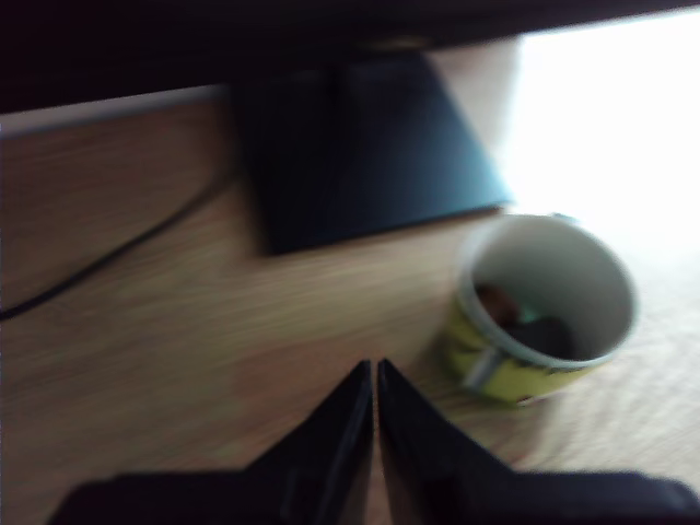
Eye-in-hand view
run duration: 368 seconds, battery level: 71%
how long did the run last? the run lasted 368 seconds.
How far off is pixel x=416, y=378 from whoever took this picture in cm? Measured from the camera, pixel x=416, y=378 is 30cm away.
Determine whether pixel x=561, y=86 is positioned at a distance of less than 94cm from the camera. Yep.
From where the camera sits, does pixel x=590, y=79 lie nearer than the coffee cup at x=543, y=308? Nope.
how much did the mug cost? can't tell from the photo
I want to know how far pixel x=307, y=456 is from the camera. Give it in cm. From the look of it, pixel x=307, y=456 is 8cm from the camera.
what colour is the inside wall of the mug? white or off-white
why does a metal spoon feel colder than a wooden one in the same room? metal conducts heat away from your hand faster than wood does.
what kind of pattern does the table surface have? it has a brown wood-grain look.
